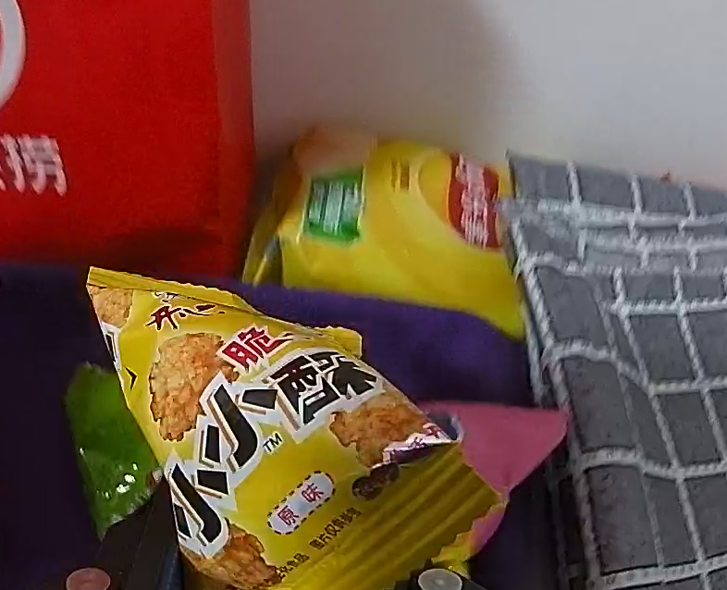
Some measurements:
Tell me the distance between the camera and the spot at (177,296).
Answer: 0.103 m
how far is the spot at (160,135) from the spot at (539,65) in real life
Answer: 0.210 m
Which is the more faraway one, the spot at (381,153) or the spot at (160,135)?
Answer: The spot at (381,153)
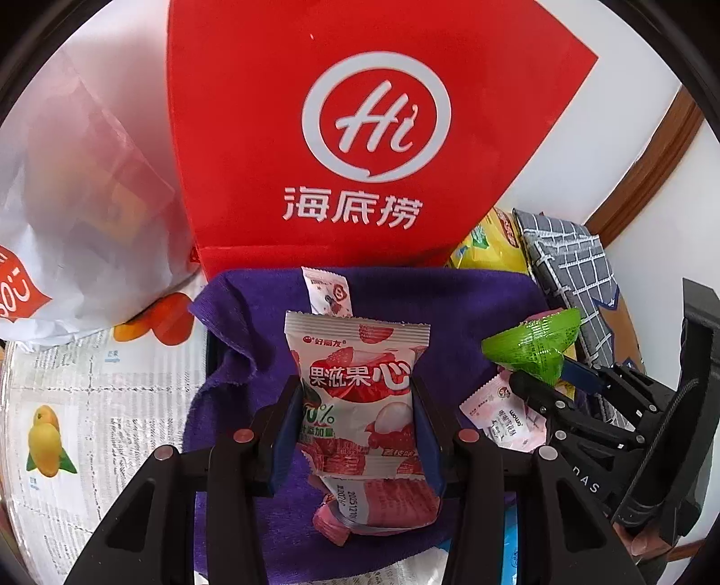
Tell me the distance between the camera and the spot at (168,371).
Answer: 0.170 m
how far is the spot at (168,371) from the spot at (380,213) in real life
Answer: 0.195 m
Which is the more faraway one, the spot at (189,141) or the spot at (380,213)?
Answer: The spot at (380,213)
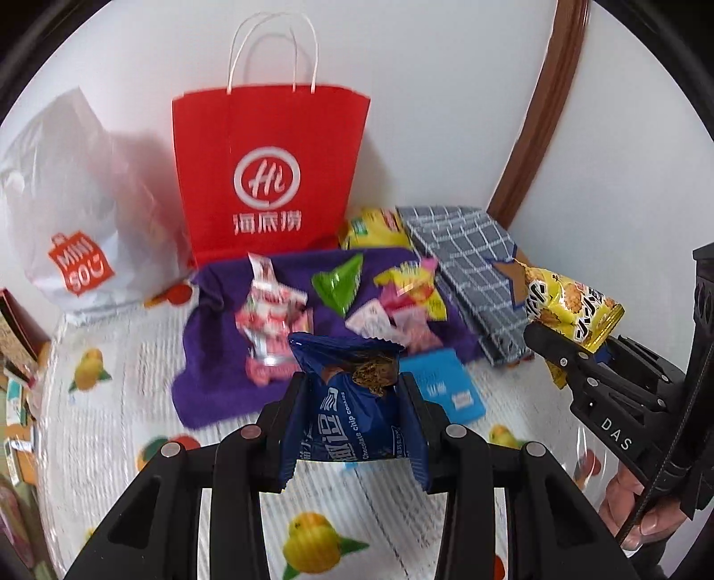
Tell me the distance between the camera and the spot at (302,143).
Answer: 0.276 m
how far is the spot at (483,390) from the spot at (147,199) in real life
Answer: 0.521 m
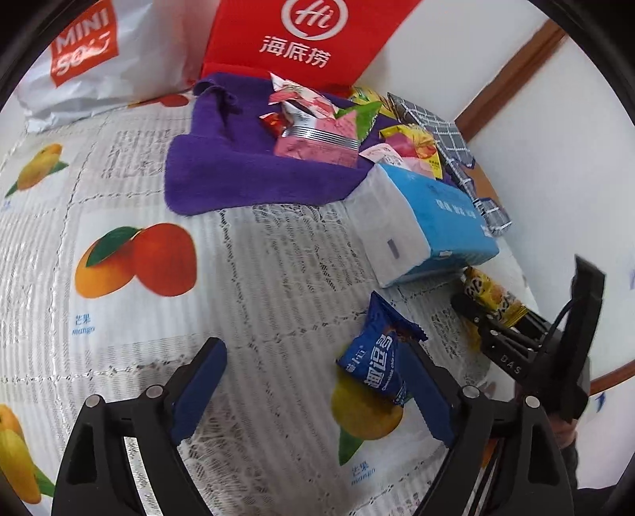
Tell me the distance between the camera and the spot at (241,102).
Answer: 0.238 m
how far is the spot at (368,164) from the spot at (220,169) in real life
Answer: 0.194 m
